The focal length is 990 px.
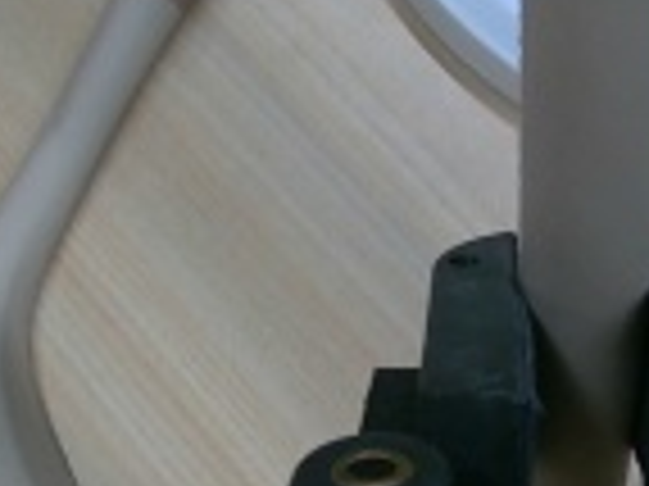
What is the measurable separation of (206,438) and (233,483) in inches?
0.44

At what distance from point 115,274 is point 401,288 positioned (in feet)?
0.20

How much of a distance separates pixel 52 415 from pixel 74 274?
0.03m

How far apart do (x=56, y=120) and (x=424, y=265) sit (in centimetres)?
8.6

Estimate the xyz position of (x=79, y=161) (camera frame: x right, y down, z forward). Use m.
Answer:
(-0.052, -0.018, 0.228)

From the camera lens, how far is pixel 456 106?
0.784 ft

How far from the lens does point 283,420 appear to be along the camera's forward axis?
0.21 meters

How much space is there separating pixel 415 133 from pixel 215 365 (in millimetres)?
71

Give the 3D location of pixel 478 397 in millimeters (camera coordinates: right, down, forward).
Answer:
(11, 11, 71)

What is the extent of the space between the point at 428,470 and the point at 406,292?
6.06 inches

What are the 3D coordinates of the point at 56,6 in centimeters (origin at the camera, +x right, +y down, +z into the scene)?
(-6.1, -5.6, 24.7)

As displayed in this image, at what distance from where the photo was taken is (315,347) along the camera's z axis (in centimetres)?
21.9

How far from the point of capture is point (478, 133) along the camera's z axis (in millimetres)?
236

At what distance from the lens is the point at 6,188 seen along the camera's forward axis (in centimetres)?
22.5

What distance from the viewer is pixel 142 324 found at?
22.1cm

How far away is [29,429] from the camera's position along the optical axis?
20.9cm

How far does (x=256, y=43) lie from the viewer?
9.63 inches

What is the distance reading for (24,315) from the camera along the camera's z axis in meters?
0.22
